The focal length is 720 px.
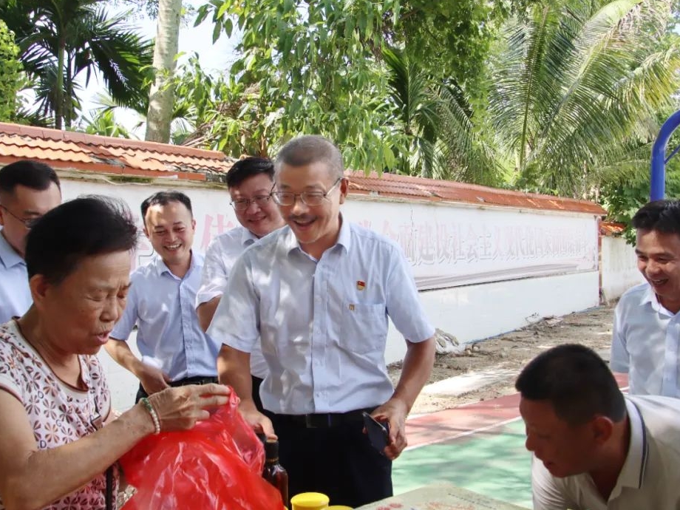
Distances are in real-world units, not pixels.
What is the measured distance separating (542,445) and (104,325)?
3.62ft

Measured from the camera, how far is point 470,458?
554 centimetres

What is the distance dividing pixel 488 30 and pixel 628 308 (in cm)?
798

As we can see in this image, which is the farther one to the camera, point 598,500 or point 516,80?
point 516,80

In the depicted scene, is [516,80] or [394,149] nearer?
[394,149]

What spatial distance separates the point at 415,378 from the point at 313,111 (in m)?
4.12

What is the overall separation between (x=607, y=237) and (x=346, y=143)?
1200 centimetres

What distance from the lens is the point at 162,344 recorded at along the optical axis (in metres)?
3.44

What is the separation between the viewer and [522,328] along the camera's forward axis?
1220cm

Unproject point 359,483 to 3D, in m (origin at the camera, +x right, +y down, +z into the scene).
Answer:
(0.06, 0.76, 2.40)

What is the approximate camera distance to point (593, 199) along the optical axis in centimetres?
1986

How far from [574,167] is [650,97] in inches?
81.9

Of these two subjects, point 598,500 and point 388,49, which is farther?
point 388,49

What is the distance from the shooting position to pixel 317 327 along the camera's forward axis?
93.9 inches

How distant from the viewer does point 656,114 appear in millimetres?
17748

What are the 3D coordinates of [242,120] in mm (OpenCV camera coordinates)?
(-985, -1366, 7317)

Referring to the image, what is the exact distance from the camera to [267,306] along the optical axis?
8.02 ft

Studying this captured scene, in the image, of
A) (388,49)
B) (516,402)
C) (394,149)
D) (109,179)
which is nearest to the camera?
(109,179)

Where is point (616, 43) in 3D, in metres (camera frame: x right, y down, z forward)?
(5.72, -4.38, 15.12)

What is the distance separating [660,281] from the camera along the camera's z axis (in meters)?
2.84

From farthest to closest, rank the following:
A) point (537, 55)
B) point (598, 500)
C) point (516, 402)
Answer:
point (537, 55) → point (516, 402) → point (598, 500)

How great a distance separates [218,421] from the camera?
1.70m

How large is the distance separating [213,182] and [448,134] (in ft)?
32.7
